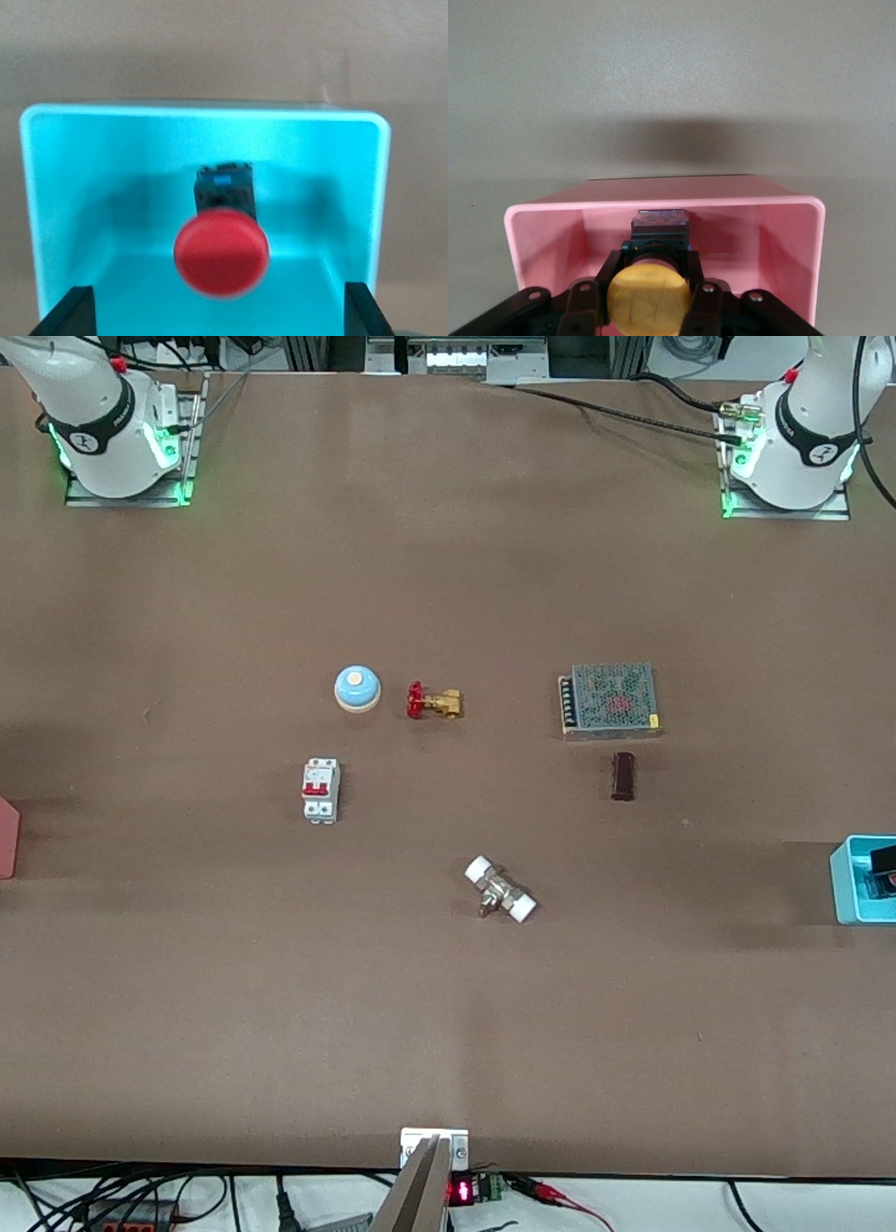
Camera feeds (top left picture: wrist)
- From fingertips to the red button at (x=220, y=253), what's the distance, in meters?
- 0.016 meters
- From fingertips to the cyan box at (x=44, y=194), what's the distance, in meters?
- 0.083 meters
